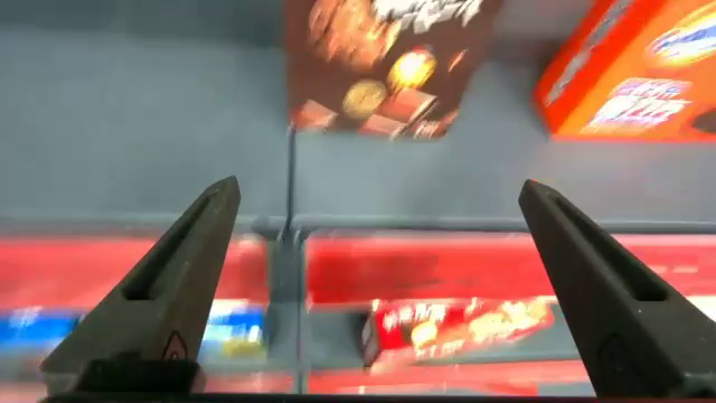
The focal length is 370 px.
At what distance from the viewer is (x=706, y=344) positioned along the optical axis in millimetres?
66

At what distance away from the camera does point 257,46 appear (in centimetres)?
24.2

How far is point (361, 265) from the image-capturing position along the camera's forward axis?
0.18m

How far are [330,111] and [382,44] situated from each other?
4.8 centimetres

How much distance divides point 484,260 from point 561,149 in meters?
0.10

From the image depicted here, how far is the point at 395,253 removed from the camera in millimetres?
183

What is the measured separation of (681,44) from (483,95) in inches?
3.95

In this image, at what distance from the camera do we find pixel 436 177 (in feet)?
0.68

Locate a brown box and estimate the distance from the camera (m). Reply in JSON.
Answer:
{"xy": [385, 62], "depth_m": 0.175}

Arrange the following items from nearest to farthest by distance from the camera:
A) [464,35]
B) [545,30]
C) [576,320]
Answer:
[576,320], [464,35], [545,30]

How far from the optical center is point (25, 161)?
0.585ft

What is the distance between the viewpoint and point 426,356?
0.48 m

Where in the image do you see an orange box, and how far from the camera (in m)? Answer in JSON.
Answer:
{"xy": [632, 67], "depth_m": 0.192}

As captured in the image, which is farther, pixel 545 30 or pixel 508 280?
pixel 545 30

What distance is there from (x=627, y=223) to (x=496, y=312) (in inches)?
12.04

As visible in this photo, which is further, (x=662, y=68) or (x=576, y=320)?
(x=662, y=68)

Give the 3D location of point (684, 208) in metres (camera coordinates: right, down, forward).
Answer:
(0.196, 0.005, 0.216)

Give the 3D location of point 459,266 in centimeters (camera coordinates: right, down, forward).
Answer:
(5.4, 3.5, 19.2)

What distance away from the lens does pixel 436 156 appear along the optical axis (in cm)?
21.4
